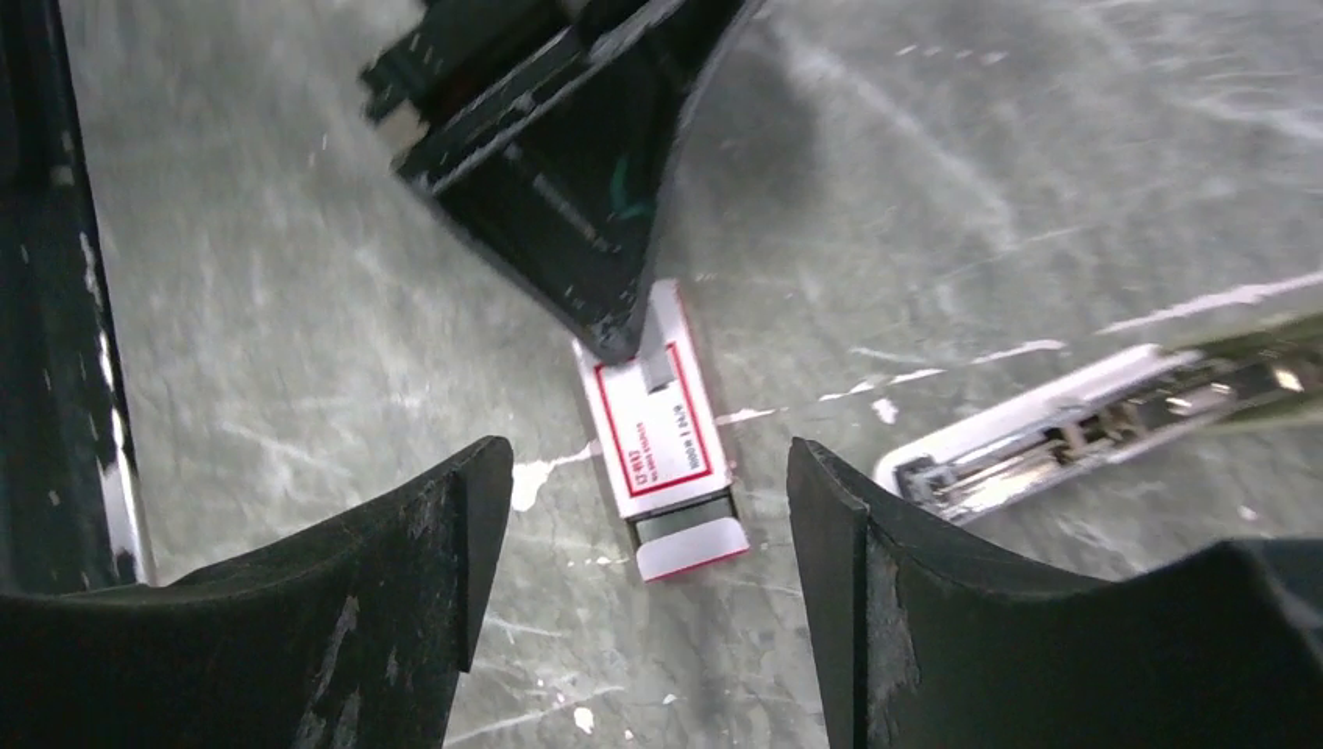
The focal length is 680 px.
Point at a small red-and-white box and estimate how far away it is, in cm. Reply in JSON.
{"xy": [668, 468], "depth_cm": 21.1}
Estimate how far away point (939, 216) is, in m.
0.23
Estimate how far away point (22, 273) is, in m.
0.24
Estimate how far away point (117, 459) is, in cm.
23.2
